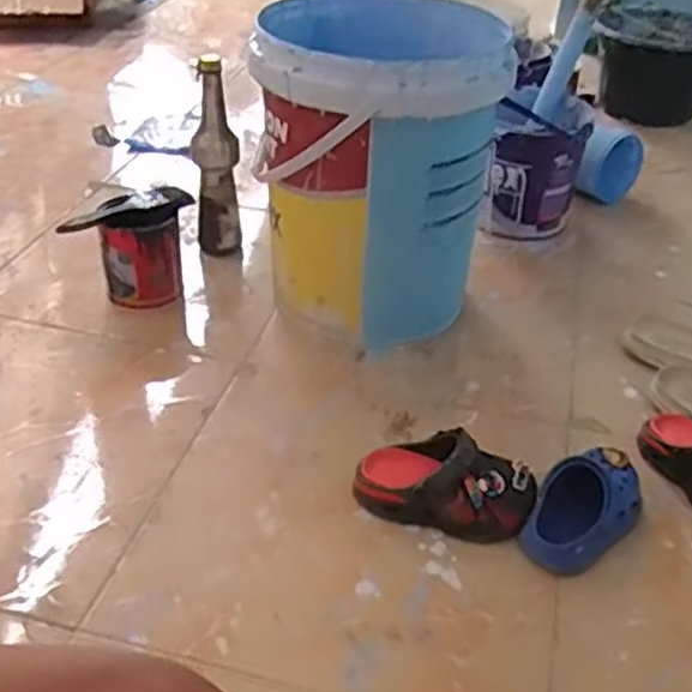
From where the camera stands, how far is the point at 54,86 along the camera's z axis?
6.009ft

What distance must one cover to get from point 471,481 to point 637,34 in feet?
4.228

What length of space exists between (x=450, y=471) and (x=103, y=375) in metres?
0.455

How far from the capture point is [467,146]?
0.965 meters

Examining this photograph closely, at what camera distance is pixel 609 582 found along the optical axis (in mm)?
805

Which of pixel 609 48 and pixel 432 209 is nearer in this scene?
pixel 432 209

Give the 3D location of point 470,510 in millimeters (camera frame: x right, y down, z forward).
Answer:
(122, 161, 831)

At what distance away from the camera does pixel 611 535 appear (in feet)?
2.670

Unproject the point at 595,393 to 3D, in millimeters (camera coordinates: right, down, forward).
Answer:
(302, 58, 1025)

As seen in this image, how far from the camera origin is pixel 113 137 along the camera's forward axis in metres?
1.603

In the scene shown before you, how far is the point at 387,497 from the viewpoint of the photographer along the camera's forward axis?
84.0cm

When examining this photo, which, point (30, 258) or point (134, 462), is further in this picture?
point (30, 258)

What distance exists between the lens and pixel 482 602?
0.772m

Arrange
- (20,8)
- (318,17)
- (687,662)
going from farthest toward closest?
1. (20,8)
2. (318,17)
3. (687,662)

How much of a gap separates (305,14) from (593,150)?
1.907 feet

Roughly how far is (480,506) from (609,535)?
0.410 ft

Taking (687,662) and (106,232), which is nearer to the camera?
(687,662)

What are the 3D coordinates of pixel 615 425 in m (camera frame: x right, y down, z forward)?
(0.312, 0.091, 0.978)

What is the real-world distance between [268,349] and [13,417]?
1.024 ft

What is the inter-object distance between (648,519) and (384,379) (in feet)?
1.128

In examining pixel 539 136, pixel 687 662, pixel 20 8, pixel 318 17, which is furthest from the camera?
pixel 20 8

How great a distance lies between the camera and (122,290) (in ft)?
3.672

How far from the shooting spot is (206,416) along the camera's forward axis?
3.219 ft
